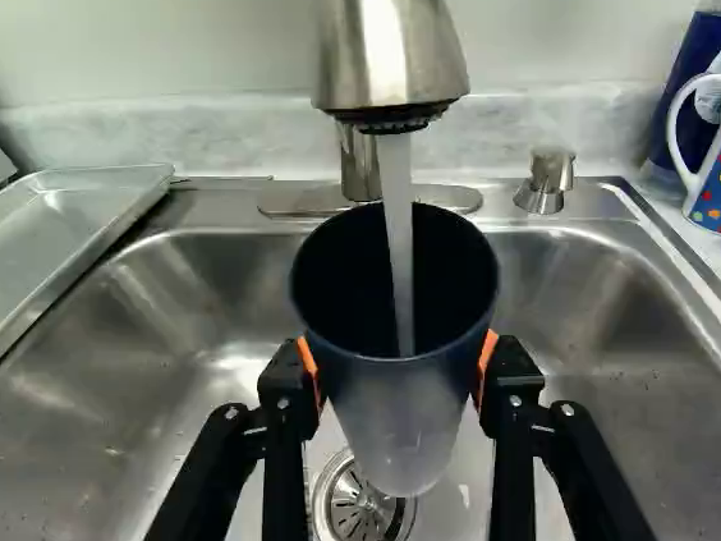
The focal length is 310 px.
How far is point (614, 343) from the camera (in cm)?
31.1
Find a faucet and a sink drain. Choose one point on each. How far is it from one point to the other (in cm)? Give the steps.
Faucet: at (540, 193), depth ~ 32.6 cm
Sink drain: at (363, 525), depth ~ 32.2 cm
Gap across the image ~ 40.0 cm
Depth gap = 32.6 - 32.2 = 0.4 cm
Distance = sqrt(gap across the image**2 + depth gap**2) = sqrt(40.0**2 + 0.4**2) = 40.0 cm
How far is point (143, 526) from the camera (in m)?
0.308
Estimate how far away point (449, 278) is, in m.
0.152
